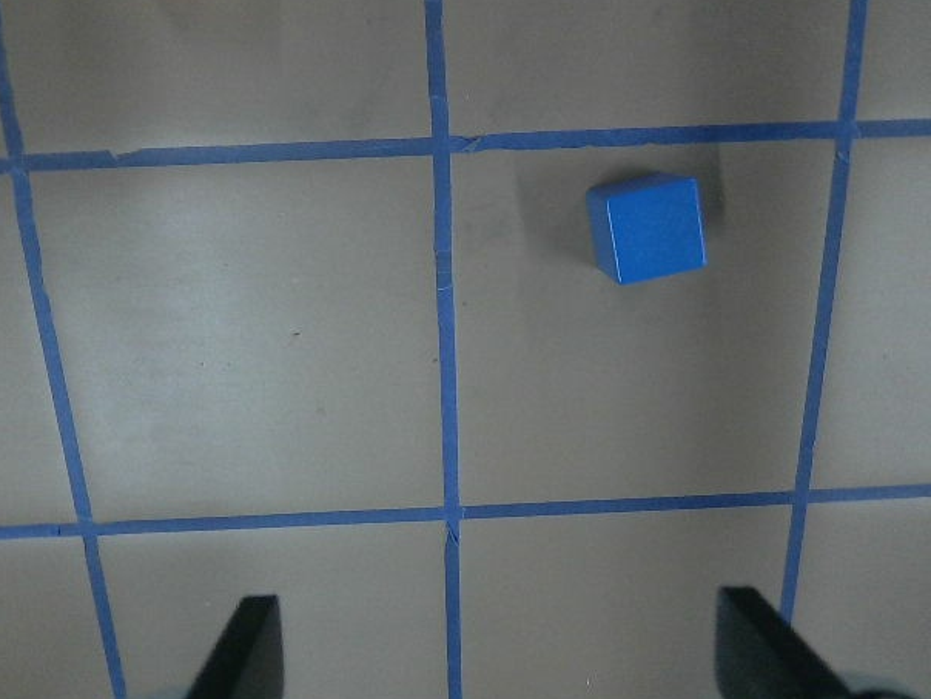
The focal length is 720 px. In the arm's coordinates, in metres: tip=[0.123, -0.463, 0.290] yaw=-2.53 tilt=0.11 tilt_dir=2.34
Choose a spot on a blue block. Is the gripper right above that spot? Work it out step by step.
Blue block: pixel (645, 218)
Going straight down, the gripper lands at: (451, 337)
Gap right in the image ≈ 0.104 m
Gap up in the image ≈ 0.073 m
Image right, in the arm's axes = (cos(yaw), sin(yaw)) = (cos(-2.53), sin(-2.53)) = (-0.819, -0.574)
Image up, in the arm's axes = (-sin(yaw), cos(yaw)) = (0.574, -0.819)
Move = gap right · image right + gap up · image up = 0.104 · (-0.819, -0.574) + 0.073 · (0.574, -0.819) = (-0.043, -0.119) m
Target = tip + move = (0.123, -0.463) + (-0.043, -0.119) = (0.080, -0.582) m
Length of the move = √((-0.043)² + (-0.119)²) = 0.127 m
Lined up (within 0.02 m)? 0.127 ≥ 0.02, so no
